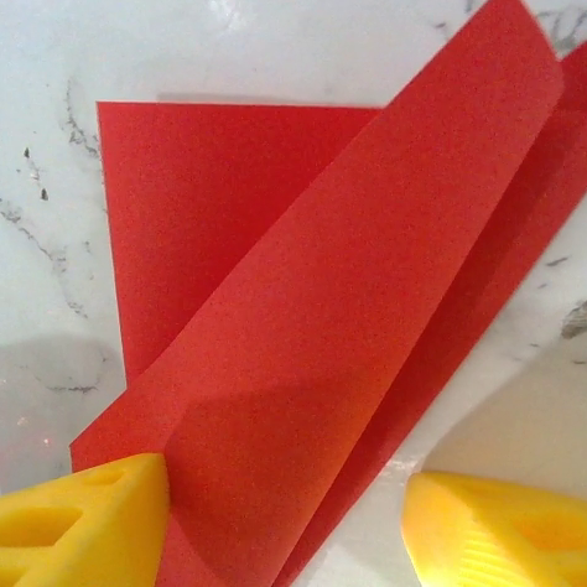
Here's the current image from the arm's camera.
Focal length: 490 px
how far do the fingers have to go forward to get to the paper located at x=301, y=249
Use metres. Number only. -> 0.006
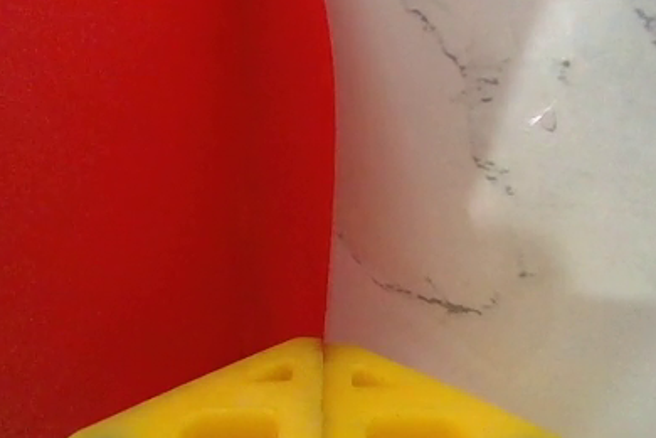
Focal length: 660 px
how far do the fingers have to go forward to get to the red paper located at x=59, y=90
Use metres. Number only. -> 0.012
